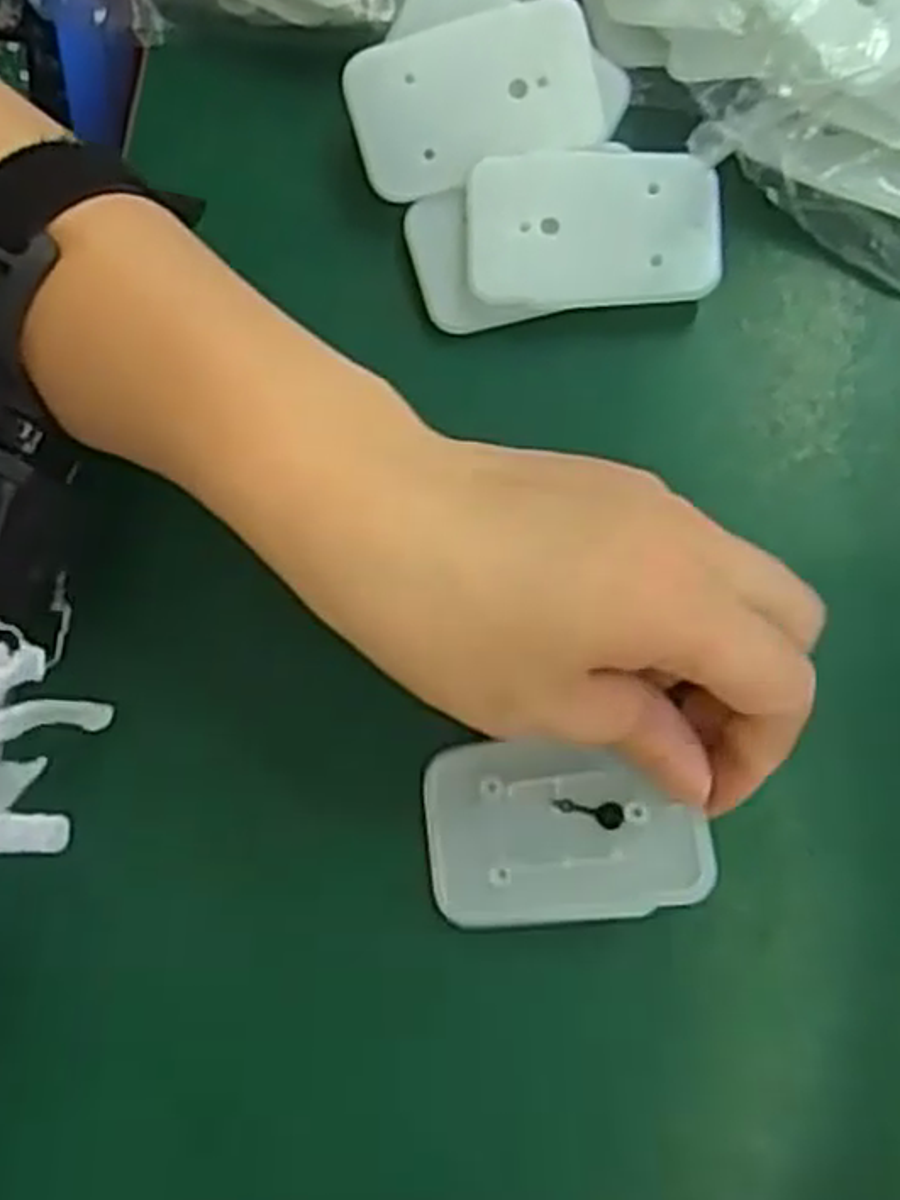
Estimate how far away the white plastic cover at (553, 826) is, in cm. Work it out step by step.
Endpoints: (426, 840), (710, 825)
Physical size ≈ 7.0 cm
Apparent size = √((710 − 426)² + (840 − 825)²) = 284 px
Focal length ≈ 1150 px
Depth = focal length × physical size ÷ apparent size = 1150 × 7.0 ÷ 284 = 28.3 cm
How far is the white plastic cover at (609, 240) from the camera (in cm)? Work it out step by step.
Endpoints: (466, 234), (720, 226)
Physical size ≈ 7.0 cm
Apparent size = √((720 − 466)² + (234 − 226)²) = 254 px
Depth = focal length × physical size ÷ apparent size = 1150 × 7.0 ÷ 254 = 31.7 cm
